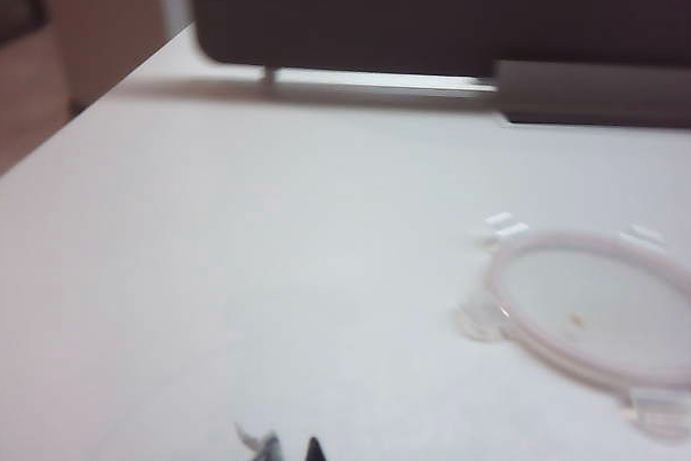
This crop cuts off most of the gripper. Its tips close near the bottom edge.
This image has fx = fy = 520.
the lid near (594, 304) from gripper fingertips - 31 centimetres
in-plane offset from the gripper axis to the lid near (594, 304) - right by 17 centimetres, down by 12 centimetres
